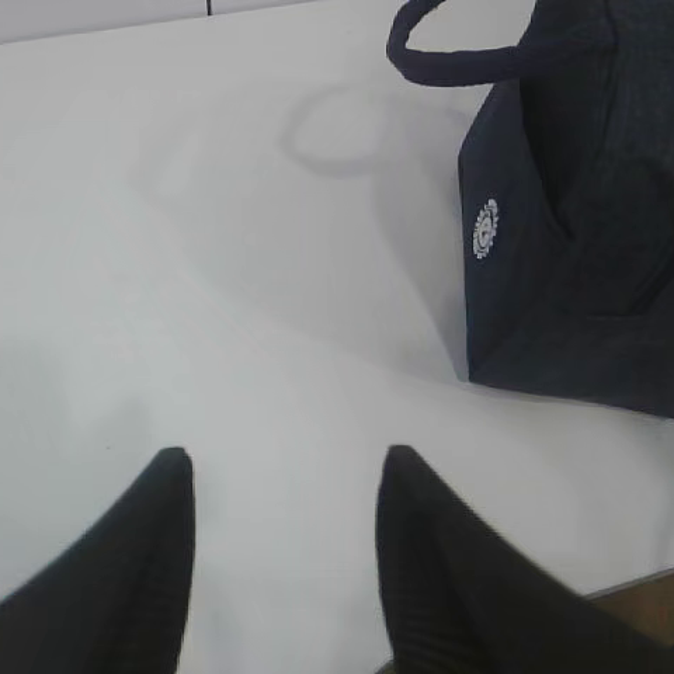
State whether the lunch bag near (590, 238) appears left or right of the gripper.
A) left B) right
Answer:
B
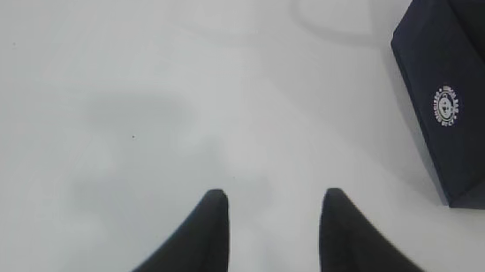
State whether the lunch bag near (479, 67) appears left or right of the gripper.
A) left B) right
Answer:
B
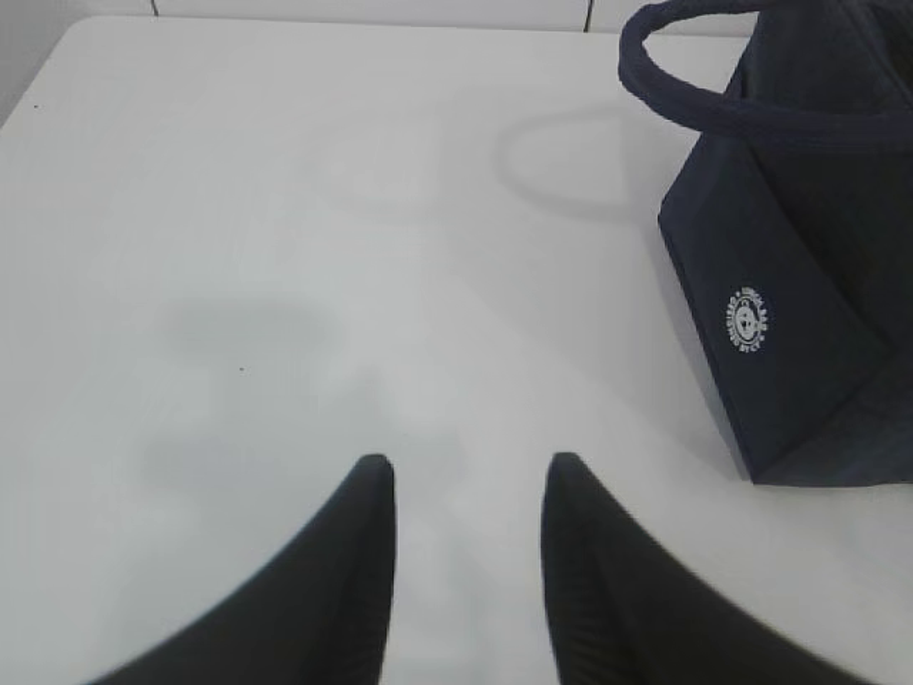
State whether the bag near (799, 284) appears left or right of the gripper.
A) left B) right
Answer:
B
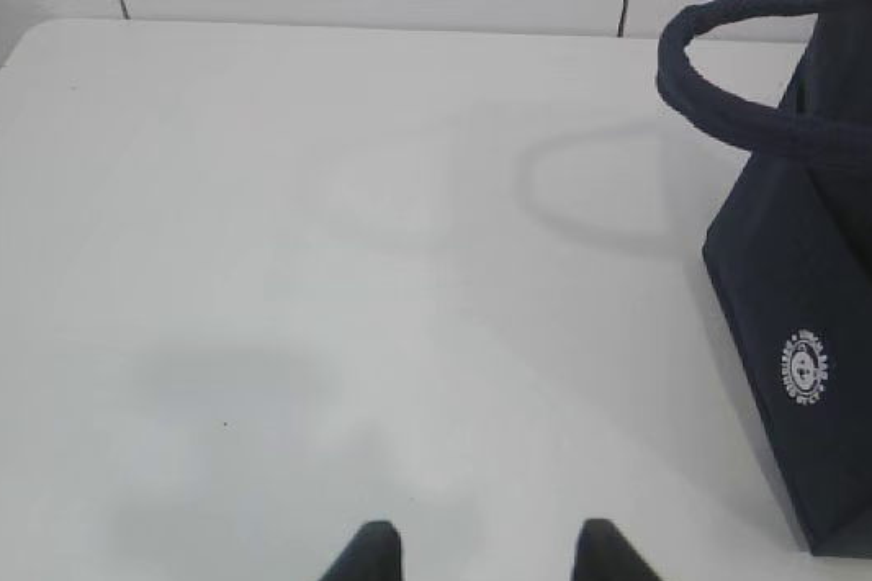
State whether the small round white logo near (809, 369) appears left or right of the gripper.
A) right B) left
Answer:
A
